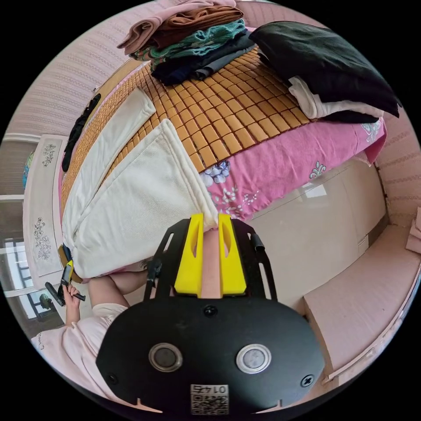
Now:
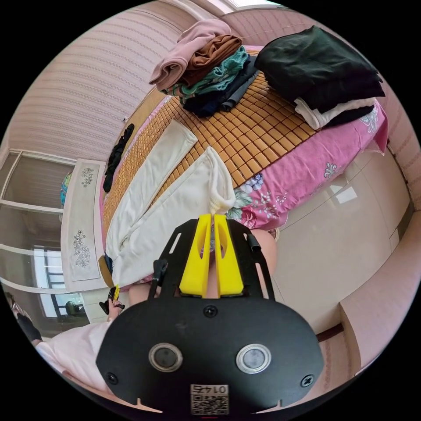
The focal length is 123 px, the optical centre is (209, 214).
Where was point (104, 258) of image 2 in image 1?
[62, 248]
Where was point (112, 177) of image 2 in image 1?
[71, 154]
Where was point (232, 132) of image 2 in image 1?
[199, 104]
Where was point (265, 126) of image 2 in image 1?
[244, 101]
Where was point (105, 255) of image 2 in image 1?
[63, 245]
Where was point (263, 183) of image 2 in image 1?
[229, 176]
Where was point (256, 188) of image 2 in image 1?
[219, 180]
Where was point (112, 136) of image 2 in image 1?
[79, 108]
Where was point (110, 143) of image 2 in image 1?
[76, 115]
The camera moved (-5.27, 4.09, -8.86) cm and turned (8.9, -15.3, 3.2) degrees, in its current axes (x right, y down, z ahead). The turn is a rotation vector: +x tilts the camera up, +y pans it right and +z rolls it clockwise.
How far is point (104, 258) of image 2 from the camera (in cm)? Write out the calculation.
In image 1: (62, 248)
Lens distortion: too large to triangulate
Depth ≈ 101.9 cm
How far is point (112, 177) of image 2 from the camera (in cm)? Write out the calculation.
In image 1: (71, 154)
Lens distortion: too large to triangulate
Depth ≈ 129.9 cm
